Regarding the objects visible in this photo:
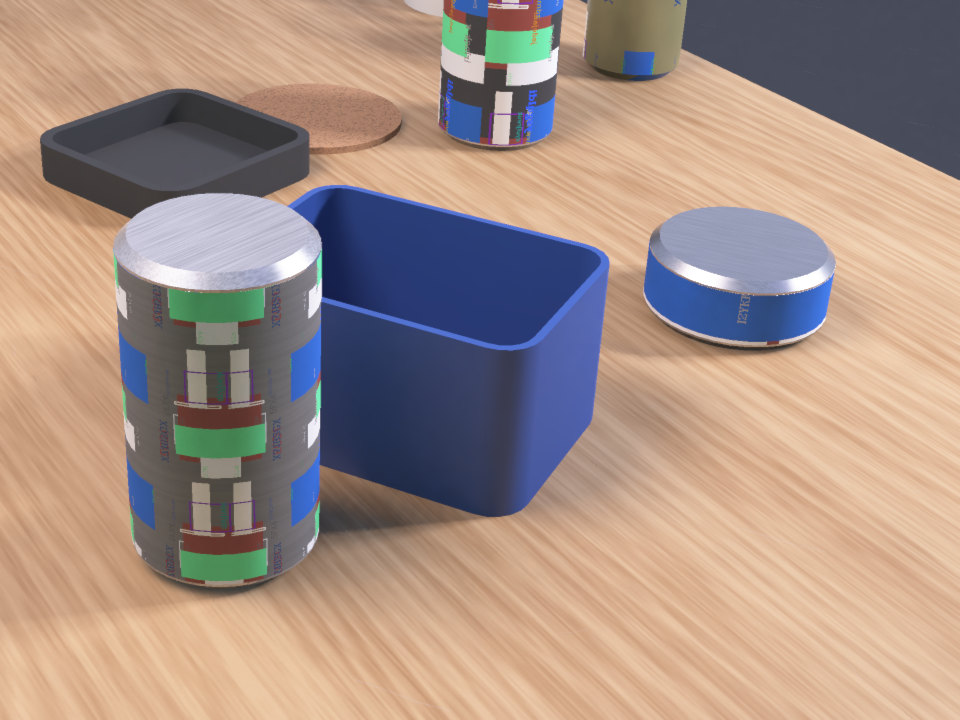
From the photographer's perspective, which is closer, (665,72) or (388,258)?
(388,258)

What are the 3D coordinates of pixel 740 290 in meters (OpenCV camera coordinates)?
(0.114, -0.030, 0.693)

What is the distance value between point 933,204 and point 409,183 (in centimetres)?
28.5

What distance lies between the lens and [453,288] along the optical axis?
66.4 cm

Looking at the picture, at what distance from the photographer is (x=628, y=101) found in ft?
3.189

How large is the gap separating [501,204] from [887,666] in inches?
14.70

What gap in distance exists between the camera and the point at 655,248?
28.44 inches

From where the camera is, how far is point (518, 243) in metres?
0.641

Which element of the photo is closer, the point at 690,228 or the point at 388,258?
the point at 388,258

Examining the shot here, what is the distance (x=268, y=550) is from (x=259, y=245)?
0.107m

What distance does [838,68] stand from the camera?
2.887m

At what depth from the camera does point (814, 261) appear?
0.714 meters

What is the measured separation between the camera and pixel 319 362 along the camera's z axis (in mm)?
531

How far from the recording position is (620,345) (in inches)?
27.91

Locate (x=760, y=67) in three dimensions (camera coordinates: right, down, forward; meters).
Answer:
(0.506, -0.527, 2.867)

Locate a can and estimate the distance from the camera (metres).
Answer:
(221, 386), 0.500 metres

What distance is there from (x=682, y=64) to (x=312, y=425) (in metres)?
0.577

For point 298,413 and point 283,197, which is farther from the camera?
point 283,197
